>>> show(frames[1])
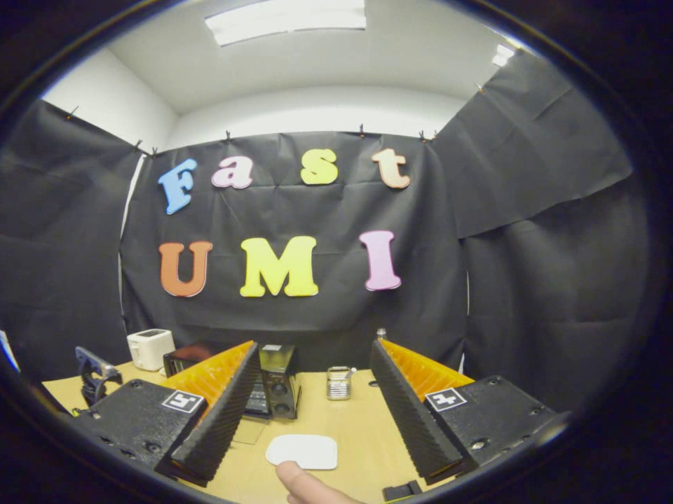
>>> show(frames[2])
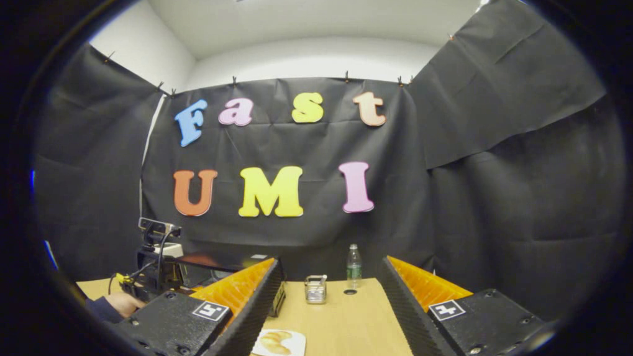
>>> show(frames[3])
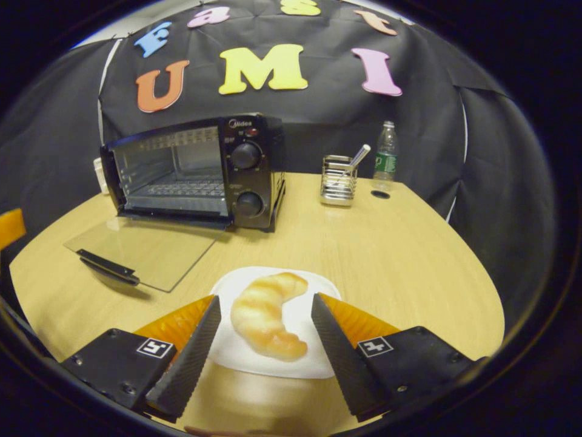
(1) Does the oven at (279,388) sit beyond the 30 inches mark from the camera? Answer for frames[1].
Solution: No.
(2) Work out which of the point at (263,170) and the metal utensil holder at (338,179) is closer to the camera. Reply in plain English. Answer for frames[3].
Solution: Comparing how far the point at (263,170) and the metal utensil holder at (338,179) are from the camera, the nearer is the point at (263,170).
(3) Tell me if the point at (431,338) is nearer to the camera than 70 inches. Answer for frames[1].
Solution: Yes.
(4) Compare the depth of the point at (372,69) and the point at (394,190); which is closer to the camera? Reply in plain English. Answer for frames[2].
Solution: Of the point at (372,69) and the point at (394,190), the one in front from the camera's view is the point at (394,190).
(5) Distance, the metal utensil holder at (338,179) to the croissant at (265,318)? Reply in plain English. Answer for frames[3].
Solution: Going straight from the metal utensil holder at (338,179) to the croissant at (265,318) covers 14.0 inches.
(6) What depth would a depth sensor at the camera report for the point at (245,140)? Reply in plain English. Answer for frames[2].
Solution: Seen from the camera, the point at (245,140) lies at a depth of 45.9 inches.
